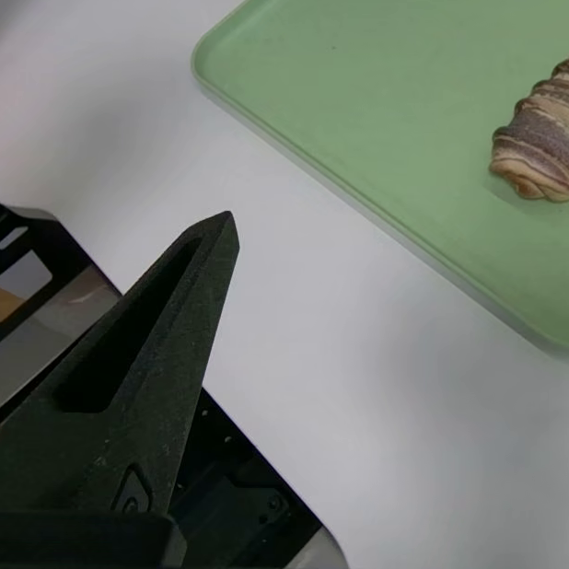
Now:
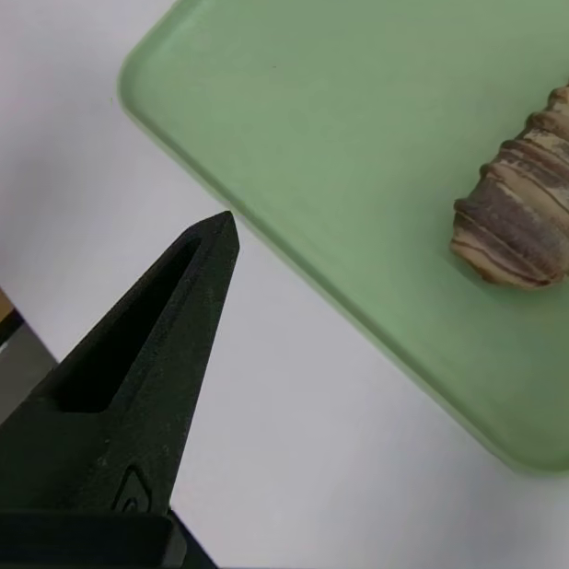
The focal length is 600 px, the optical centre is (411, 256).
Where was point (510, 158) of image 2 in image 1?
[542, 92]
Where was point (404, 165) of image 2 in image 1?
[445, 116]
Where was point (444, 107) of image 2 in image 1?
[478, 73]
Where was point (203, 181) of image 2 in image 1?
[262, 132]
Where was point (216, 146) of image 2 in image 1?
[277, 106]
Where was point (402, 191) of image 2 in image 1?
[444, 135]
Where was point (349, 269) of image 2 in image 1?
[397, 196]
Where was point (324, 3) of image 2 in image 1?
[374, 1]
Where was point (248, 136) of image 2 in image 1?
[306, 98]
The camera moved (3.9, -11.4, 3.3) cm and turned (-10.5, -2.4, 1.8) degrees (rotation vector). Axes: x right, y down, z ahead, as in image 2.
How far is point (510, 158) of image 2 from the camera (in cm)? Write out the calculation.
Match in image 1: (542, 92)
Lens distortion: small
Without the rotation = (542, 92) rotated by (10.5, 2.4, -1.8) degrees = (572, -41)
Parallax in y = -41 − 158 = -199 px
Pixels from centre = -41 − 256 = -297 px
Depth = (focal length × move down − pixels from centre × move ahead) ÷ parallax = (600 × (-11.4) − (-297) × 3.3) ÷ (-199) = (-6840 − (-980.1)) ÷ (-199) = -5859.9 ÷ (-199) = 29.4 cm
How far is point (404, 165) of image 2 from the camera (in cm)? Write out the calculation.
Match in image 1: (445, 116)
Lens distortion: small
Without the rotation = (445, 116) rotated by (10.5, 2.4, -1.8) degrees = (467, -9)
Parallax in y = -9 − 165 = -174 px
Pixels from centre = -9 − 256 = -265 px
Depth = (focal length × move down − pixels from centre × move ahead) ÷ parallax = (600 × (-11.4) − (-265) × 3.3) ÷ (-174) = (-6840 − (-874.5)) ÷ (-174) = -5965.5 ÷ (-174) = 34.3 cm
